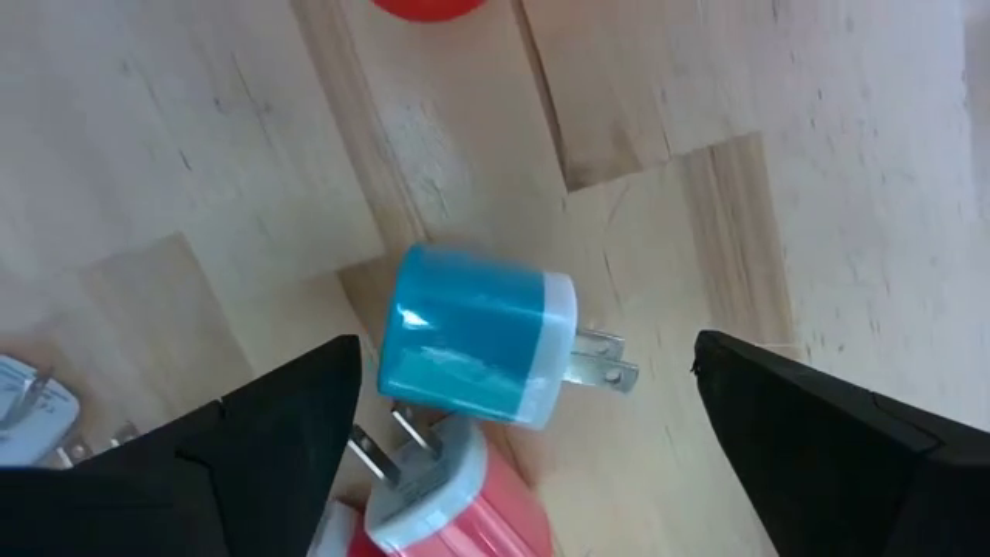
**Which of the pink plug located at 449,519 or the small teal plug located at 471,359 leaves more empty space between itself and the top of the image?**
the pink plug

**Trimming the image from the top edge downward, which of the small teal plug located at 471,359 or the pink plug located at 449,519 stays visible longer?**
the pink plug

